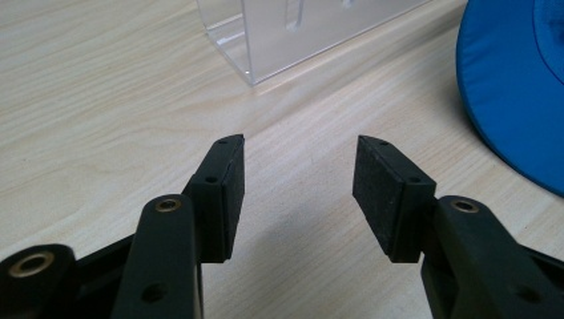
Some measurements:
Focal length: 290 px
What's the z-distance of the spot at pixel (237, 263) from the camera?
The depth is 120 millimeters.
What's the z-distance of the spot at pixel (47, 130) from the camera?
The depth is 157 millimeters.
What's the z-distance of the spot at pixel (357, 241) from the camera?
The depth is 124 millimeters.
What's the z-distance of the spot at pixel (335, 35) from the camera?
The depth is 181 millimeters.
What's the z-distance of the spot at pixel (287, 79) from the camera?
The depth is 176 millimeters.
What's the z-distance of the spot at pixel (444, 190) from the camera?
The depth is 136 millimeters.
